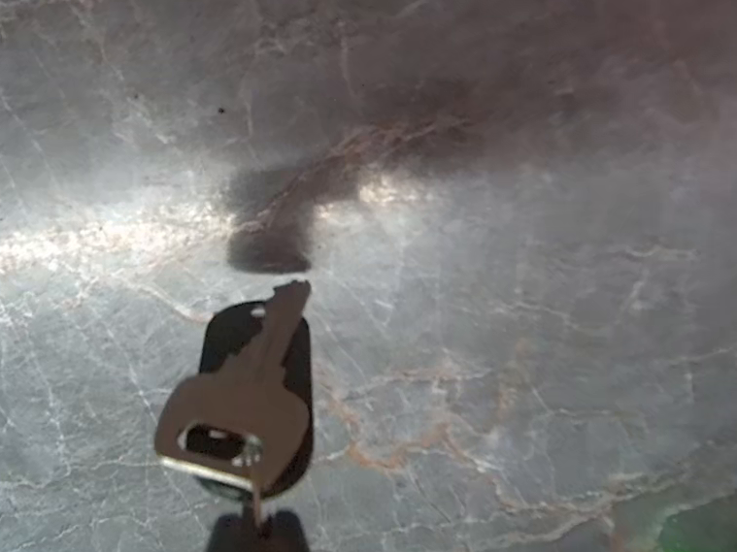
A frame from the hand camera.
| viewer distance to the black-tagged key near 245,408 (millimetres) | 110 |
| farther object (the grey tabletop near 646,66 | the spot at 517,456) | spot at 517,456 |
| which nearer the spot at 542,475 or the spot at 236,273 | spot at 236,273 |
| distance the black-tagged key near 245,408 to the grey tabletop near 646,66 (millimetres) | 99 |
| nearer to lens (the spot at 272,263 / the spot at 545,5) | spot at 545,5 |
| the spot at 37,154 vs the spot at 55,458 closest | spot at 37,154 |
